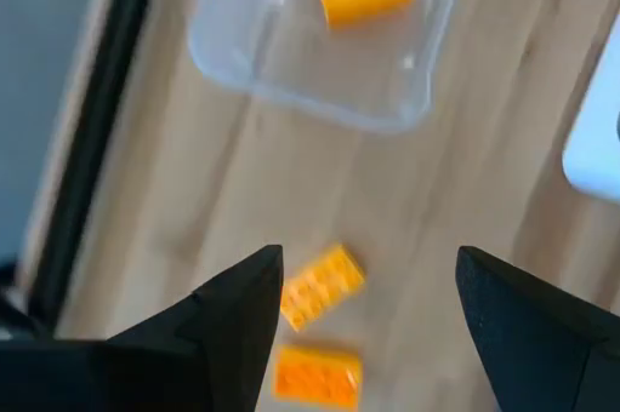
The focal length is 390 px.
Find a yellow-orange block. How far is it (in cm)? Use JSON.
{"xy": [318, 375], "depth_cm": 29.5}
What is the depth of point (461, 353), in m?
0.31
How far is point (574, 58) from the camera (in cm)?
28.5
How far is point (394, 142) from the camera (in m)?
0.30
